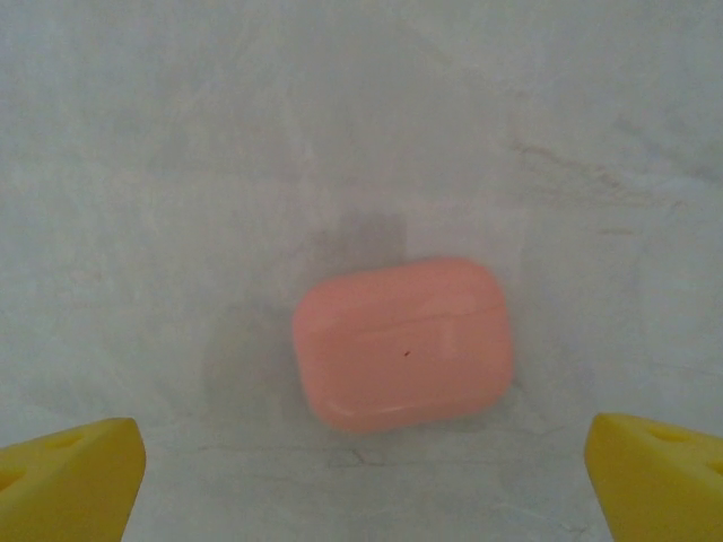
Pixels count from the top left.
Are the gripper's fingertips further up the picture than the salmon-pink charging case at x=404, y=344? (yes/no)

No.

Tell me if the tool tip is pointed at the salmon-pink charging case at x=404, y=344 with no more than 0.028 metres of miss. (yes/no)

Yes.

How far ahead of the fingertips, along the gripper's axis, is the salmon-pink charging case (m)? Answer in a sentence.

The salmon-pink charging case is 0.030 metres ahead.

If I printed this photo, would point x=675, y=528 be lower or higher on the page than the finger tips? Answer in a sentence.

In the photo, point x=675, y=528 appears lower than the finger tips.

